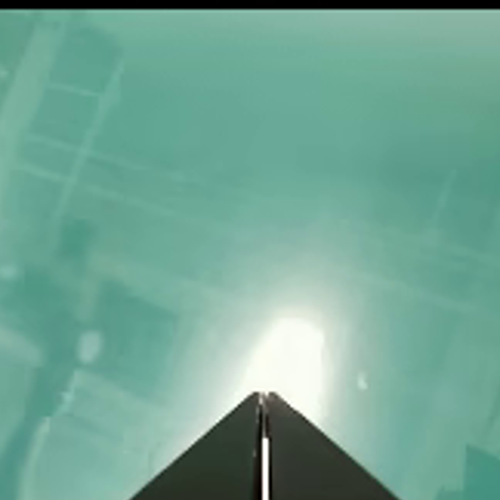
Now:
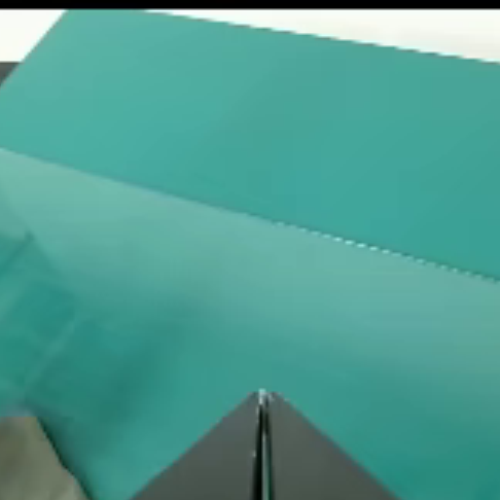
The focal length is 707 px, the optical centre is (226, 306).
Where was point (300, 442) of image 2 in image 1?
on the gripper
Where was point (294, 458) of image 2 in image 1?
on the gripper
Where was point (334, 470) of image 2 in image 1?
on the gripper
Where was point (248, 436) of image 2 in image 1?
on the gripper
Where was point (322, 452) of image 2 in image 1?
on the gripper
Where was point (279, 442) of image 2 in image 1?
on the gripper
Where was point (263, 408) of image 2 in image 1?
on the gripper
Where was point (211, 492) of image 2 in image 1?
on the gripper
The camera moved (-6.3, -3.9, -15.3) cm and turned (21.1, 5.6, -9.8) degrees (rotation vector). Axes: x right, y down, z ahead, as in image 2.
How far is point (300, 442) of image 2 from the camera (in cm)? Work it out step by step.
Same point in image 1: it moves with the camera, so can't triangulate
Estimated depth ≈ 13.7 cm
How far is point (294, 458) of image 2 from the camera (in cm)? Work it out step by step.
Same point in image 1: it moves with the camera, so can't triangulate
Estimated depth ≈ 13.0 cm
